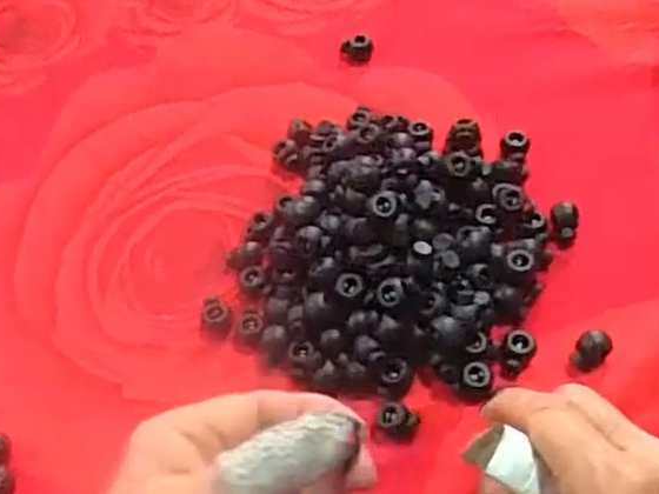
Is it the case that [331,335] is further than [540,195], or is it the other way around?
[540,195]

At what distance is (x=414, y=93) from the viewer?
0.442 metres

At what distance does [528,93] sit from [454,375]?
181 mm

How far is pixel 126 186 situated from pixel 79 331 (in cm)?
8.8

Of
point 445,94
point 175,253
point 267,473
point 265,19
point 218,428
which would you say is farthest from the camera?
point 265,19

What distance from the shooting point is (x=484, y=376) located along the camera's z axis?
1.111ft

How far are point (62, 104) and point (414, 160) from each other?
0.726ft

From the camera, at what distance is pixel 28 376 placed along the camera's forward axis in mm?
365

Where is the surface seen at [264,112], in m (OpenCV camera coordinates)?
(-0.038, -0.079, 0.449)

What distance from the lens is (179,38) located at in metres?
0.480

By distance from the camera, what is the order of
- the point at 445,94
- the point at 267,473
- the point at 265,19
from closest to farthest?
1. the point at 267,473
2. the point at 445,94
3. the point at 265,19

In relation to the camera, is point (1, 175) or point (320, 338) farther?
point (1, 175)

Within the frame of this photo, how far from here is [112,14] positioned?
494mm

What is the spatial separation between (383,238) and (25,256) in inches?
7.56

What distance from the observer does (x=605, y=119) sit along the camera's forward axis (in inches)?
16.61

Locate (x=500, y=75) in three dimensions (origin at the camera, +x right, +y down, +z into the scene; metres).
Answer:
(0.098, -0.098, 0.442)

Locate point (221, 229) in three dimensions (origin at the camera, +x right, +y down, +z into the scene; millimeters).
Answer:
(-57, -9, 406)

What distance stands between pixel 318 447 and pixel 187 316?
147 millimetres

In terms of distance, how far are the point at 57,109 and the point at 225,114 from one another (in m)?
0.104

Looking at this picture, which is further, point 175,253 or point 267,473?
point 175,253

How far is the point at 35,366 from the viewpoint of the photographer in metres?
0.367

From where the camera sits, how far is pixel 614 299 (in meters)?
0.368

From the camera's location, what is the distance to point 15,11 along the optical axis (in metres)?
0.499
